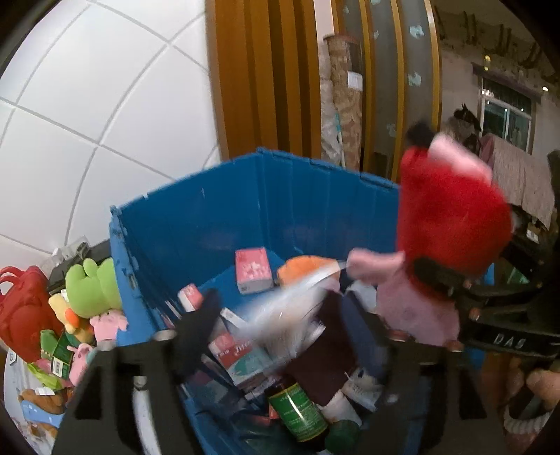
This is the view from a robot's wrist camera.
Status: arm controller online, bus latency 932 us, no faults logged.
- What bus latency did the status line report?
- The reported bus latency is 932 us.
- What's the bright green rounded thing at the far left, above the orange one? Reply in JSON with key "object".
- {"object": "plush toy"}
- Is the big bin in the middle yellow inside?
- No, it's blue inside.
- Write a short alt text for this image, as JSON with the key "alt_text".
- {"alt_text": "Wrist camera view of a blue bin holding assorted items, with plush toys on the left and a blurry gripper in front"}
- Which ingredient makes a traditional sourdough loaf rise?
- Sourdough starter (wild yeast).
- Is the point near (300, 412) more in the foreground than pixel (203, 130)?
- Yes
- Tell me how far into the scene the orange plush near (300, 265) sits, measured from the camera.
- 42.8 cm
